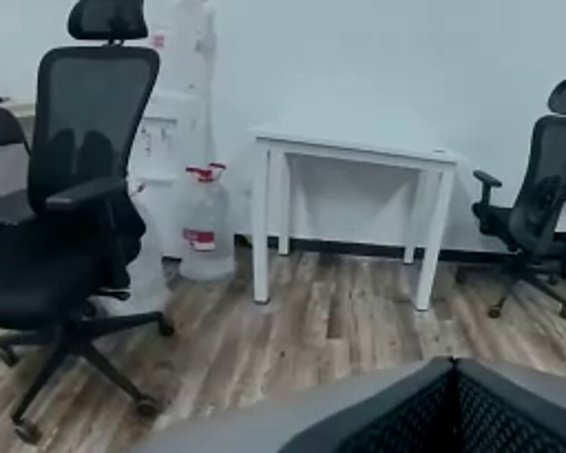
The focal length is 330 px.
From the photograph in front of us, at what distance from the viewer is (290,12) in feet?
5.15

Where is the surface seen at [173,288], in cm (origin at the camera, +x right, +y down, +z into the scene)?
(-50.6, 27.7, 165.3)

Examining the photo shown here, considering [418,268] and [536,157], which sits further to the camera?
[418,268]

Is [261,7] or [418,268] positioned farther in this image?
[418,268]

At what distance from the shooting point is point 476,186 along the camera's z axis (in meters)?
1.65

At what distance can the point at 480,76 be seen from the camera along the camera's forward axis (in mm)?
1439

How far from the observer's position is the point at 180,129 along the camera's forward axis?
1.65 m

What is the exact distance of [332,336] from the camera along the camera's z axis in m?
1.34

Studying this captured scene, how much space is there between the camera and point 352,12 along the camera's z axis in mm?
1499

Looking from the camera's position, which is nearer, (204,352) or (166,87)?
(204,352)

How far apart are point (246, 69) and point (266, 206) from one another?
78.0 centimetres

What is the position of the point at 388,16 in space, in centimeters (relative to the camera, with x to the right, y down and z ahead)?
(43.9, -106.1, 146.2)

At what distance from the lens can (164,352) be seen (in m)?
1.28

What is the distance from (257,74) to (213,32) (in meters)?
0.32

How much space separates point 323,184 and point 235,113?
0.59 metres

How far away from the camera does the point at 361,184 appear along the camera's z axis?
1799 millimetres

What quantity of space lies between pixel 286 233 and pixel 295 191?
23.5cm

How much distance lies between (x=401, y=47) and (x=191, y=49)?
40.53 inches

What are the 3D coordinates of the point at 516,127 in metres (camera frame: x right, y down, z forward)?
(1.232, -0.566, 1.475)

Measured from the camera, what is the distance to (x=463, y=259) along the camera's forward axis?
182.2 cm

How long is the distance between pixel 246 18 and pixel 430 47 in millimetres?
950
